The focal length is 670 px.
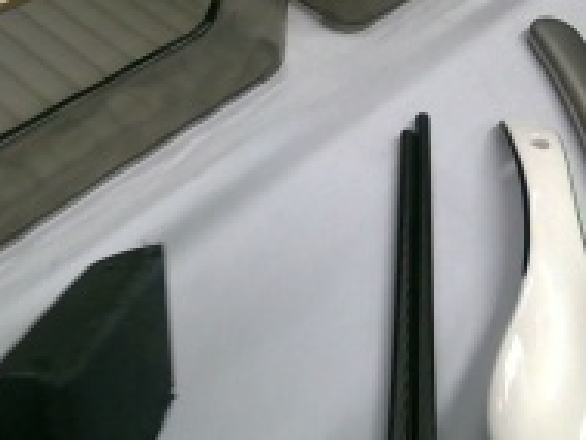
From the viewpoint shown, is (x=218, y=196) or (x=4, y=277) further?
(x=218, y=196)

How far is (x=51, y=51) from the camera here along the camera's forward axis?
21.6 cm

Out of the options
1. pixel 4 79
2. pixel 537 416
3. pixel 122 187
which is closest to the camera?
pixel 537 416

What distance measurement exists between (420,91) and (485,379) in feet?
0.336

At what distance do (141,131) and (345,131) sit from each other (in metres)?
0.061

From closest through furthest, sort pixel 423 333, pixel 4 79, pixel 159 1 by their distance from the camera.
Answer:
1. pixel 423 333
2. pixel 4 79
3. pixel 159 1

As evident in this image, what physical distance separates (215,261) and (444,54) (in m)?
0.117

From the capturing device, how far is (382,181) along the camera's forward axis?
0.193 m

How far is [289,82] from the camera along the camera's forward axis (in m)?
0.218

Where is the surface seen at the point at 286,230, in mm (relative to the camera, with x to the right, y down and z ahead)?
(-1, 3, 180)

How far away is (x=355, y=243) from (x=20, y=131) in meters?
0.085

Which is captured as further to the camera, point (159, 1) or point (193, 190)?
point (159, 1)

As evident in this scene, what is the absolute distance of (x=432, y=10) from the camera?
0.248 metres

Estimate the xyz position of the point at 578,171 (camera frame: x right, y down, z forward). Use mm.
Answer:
(87, -15, 200)

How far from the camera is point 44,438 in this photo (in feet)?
0.214

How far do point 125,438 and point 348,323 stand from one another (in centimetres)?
9.1

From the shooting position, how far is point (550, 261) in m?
0.163

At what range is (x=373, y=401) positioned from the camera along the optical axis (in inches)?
5.92

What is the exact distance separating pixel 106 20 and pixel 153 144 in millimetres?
62

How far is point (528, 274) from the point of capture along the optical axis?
0.161 metres

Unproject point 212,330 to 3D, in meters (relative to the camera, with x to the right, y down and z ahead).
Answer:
(-0.019, 0.026, 0.160)

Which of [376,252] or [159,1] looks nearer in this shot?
[376,252]

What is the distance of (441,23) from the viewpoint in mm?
244
